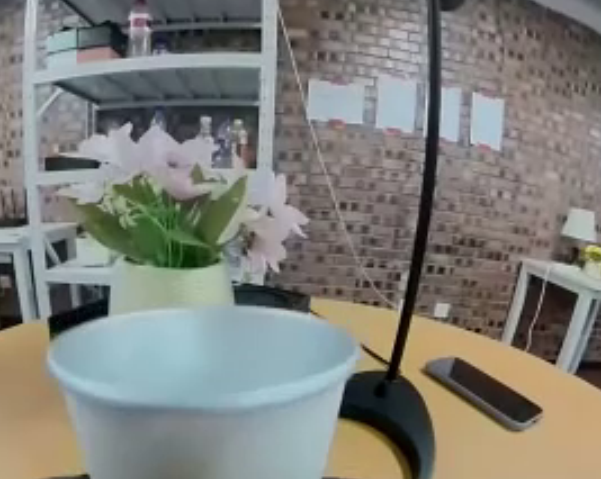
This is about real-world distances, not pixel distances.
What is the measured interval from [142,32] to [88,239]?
889 mm

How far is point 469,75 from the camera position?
187.5cm

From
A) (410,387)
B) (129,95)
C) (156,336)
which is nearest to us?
(156,336)

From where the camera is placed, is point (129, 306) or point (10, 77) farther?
point (10, 77)

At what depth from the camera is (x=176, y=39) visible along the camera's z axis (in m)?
1.672

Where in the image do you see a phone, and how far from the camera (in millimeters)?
(485, 396), 368 millimeters

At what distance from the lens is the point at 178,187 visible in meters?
0.269

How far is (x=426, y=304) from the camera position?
2025 mm

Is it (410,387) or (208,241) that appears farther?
(410,387)

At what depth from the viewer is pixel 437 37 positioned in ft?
0.973

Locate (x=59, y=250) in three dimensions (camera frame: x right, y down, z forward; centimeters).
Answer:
(-136.8, 1.1, 163.9)

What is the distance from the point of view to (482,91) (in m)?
1.893

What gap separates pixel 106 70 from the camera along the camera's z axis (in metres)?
1.089

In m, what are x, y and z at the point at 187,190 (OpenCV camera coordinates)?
(-0.091, -0.043, 0.272)

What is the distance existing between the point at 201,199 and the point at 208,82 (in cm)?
132.8

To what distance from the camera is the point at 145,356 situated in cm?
8.4

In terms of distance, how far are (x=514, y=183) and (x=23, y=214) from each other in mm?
2940

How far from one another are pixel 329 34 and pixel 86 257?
1651 mm
